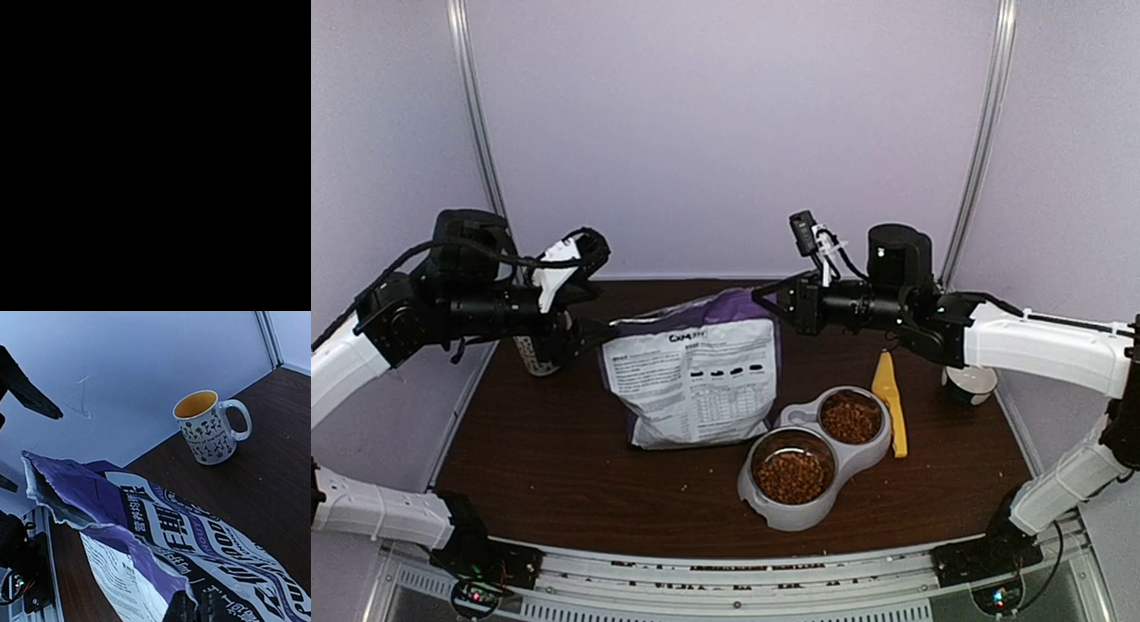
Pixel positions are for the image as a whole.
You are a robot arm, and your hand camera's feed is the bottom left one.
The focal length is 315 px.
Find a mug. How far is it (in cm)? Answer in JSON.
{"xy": [208, 430], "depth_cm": 55.1}
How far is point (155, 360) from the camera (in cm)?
72.0
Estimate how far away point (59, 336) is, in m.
0.607
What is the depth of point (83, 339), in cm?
63.2
